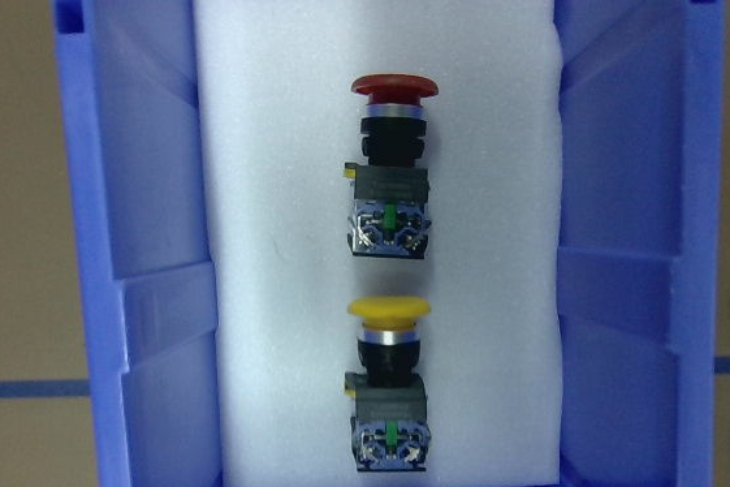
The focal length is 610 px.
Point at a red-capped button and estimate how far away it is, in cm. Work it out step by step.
Location: (384, 87)
Edge pixels: (351, 88), (437, 90)
Size in pixels = √((437 - 351)² + (90 - 88)²) = 86 px
Physical size ≈ 3.8 cm
Distance from the camera = focal length × physical size / size in pixels = 610 × 3.8 / 86 = 27.0 cm
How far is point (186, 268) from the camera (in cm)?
26.8
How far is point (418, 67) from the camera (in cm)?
29.1
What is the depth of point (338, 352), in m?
0.31
